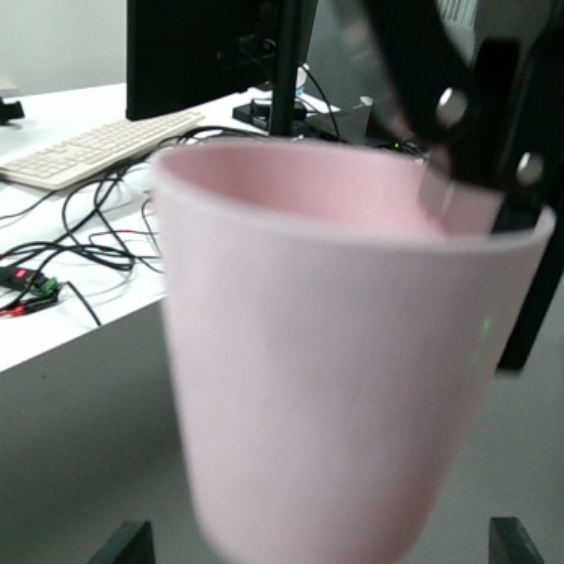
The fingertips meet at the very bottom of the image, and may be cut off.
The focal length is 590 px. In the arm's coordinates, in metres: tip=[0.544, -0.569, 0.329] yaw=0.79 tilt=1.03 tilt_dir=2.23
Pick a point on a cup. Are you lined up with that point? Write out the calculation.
Cup: pixel (343, 361)
Where the gripper would land if lowered straight down: (324, 557)
Error right in the picture ≈ -0.006 m (measured parallel to the ground, though from here the point appears right of the landing spot)
Error up in the picture ≈ 0.001 m
Picture right, in the arm's axes = (cos(yaw), sin(yaw)) = (cos(0.79), sin(0.79)) = (0.704, 0.710)
Picture up, in the arm's axes = (-sin(yaw), cos(yaw)) = (-0.710, 0.704)
Move = error right × picture right + error up × picture up = -0.006 × (0.704, 0.710) + 0.001 × (-0.710, 0.704) = (-0.005, -0.004) m
Target = tip + move = (0.544, -0.569) + (-0.005, -0.004) = (0.539, -0.573) m
Distance to move = √((-0.005)² + (-0.004)²) = 0.006 m
Lined up (within 0.02 m)? 0.006 < 0.02, so yes
